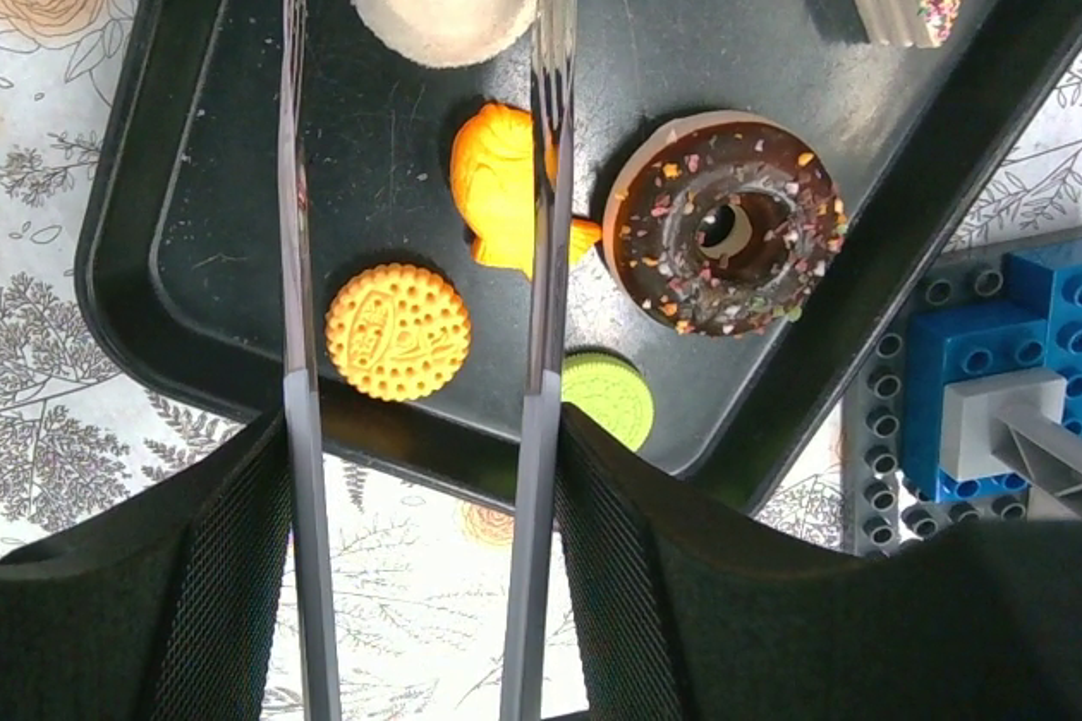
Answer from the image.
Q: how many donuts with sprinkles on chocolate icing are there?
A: just one
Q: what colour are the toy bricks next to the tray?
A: The toy bricks are blue and grey.
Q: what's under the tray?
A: a white cloth or sheet with a floral print
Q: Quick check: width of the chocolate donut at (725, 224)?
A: 65 millimeters
